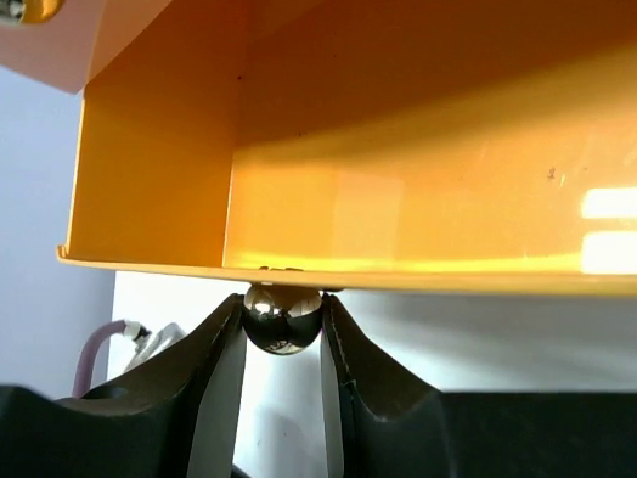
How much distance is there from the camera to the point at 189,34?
0.222m

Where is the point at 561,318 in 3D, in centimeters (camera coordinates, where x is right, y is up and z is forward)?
(10.5, -3.4, 20.6)

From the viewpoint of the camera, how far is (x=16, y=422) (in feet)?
0.111

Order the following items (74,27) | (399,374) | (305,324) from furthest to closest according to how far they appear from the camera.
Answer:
1. (74,27)
2. (305,324)
3. (399,374)

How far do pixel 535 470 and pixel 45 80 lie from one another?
0.217 meters

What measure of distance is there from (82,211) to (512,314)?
198 millimetres

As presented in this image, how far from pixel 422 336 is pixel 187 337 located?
0.184m

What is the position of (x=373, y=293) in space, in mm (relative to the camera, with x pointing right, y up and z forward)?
(34, -34, 296)

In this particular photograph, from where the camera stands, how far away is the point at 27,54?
165 millimetres

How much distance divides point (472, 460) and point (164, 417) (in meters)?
0.042

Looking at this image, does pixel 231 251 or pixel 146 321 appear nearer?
pixel 231 251

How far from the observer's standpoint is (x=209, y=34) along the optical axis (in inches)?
9.01

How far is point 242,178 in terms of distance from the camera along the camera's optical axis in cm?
23.7

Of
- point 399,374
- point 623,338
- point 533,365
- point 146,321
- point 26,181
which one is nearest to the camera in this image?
point 399,374

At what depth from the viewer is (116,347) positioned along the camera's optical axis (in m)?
0.708

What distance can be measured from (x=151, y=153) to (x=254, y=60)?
0.226 ft

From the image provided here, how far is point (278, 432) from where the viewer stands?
1.179 feet

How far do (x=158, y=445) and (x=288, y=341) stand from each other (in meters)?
0.073

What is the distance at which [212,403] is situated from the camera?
0.284ft

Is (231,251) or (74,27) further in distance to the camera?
(231,251)

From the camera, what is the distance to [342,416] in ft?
0.240

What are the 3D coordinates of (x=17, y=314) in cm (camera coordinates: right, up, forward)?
(-45.7, -11.4, 70.1)

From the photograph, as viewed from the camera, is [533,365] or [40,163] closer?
[533,365]
